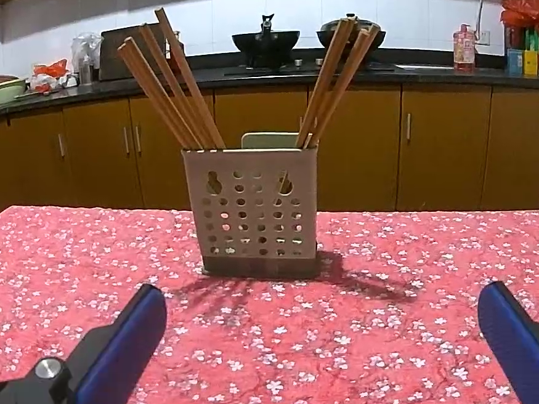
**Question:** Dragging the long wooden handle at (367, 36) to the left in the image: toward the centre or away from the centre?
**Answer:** toward the centre

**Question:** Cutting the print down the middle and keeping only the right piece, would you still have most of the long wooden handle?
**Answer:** yes

